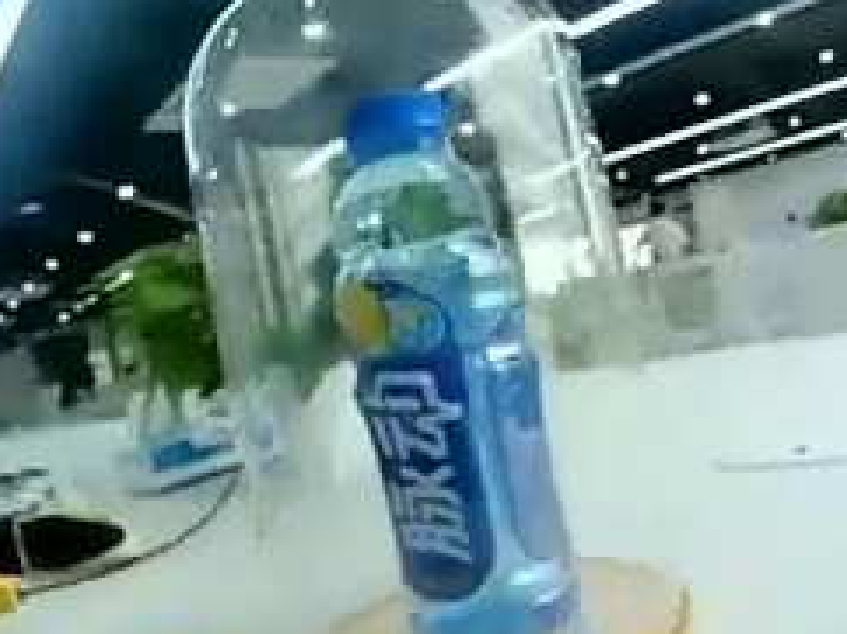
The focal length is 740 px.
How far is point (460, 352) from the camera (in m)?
0.243
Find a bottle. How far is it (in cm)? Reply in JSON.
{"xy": [432, 313], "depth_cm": 24.3}
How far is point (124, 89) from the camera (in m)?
3.894
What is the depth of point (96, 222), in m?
4.985
